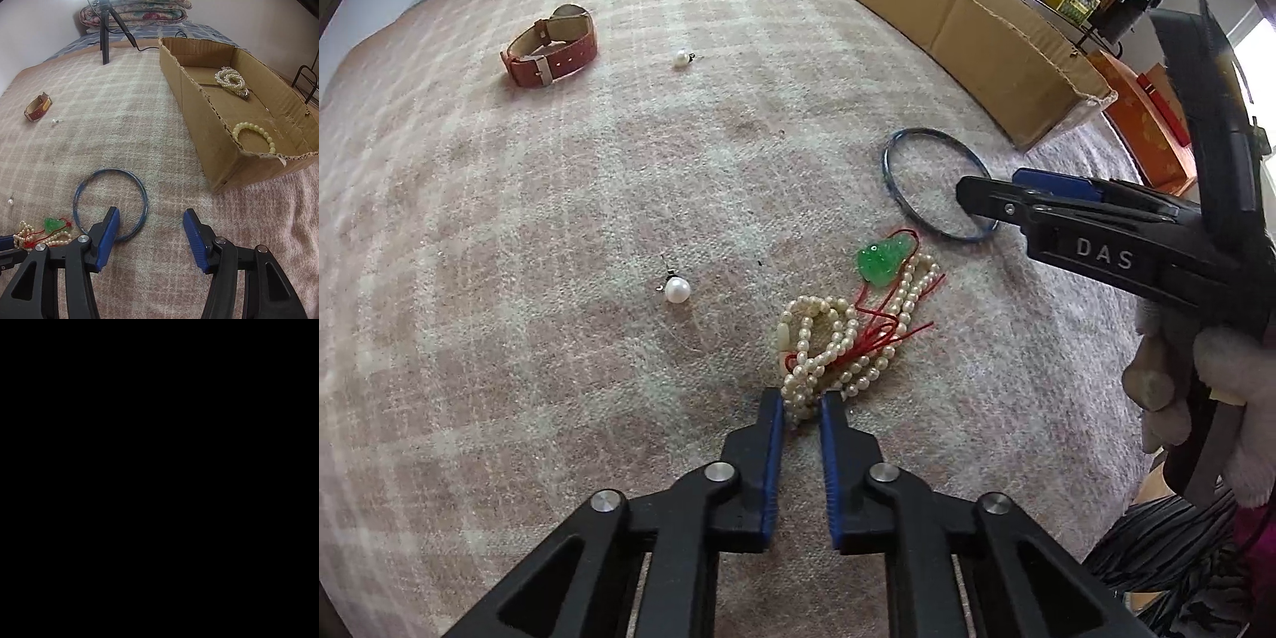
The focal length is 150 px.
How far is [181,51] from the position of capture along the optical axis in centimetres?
22.9

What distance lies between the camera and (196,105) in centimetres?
11.7

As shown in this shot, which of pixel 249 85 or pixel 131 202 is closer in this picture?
pixel 131 202

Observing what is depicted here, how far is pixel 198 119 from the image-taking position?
11.9cm

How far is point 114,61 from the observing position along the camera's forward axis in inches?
11.17

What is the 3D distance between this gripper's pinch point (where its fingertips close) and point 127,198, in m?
0.023

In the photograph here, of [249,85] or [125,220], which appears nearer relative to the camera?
[125,220]

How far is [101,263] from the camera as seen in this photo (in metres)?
0.063

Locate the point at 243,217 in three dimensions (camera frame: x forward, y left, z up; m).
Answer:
(0.117, -0.079, -0.052)

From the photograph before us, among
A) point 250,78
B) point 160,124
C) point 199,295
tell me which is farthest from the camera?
point 250,78

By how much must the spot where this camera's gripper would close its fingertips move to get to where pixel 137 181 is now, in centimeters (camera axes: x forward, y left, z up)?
(0.7, 1.3, 2.6)

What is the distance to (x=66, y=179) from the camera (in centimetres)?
13.4

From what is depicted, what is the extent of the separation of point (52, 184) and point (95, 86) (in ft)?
0.592

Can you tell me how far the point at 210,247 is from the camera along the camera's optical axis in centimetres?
7.0

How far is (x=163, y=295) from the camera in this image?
0.083 m

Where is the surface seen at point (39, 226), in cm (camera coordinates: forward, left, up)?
(10.6, 12.1, -6.7)

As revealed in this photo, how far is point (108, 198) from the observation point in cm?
12.6

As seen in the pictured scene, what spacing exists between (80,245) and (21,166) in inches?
6.64

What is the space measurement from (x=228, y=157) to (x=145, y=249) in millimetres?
92

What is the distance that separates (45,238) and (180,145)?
0.554 feet

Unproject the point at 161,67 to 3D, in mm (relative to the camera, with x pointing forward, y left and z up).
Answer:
(232, -7, 164)

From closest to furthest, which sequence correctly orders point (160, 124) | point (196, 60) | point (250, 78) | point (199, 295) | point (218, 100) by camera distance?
point (199, 295) < point (160, 124) < point (218, 100) < point (250, 78) < point (196, 60)

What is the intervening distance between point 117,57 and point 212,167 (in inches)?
13.66

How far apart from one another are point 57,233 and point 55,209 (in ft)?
0.080

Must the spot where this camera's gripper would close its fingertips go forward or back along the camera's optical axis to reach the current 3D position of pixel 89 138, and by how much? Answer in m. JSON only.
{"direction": "forward", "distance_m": 0.035}

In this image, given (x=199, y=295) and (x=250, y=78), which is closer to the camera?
(x=199, y=295)

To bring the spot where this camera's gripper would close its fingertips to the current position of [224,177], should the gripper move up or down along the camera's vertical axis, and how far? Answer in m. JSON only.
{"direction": "up", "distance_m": 0.034}
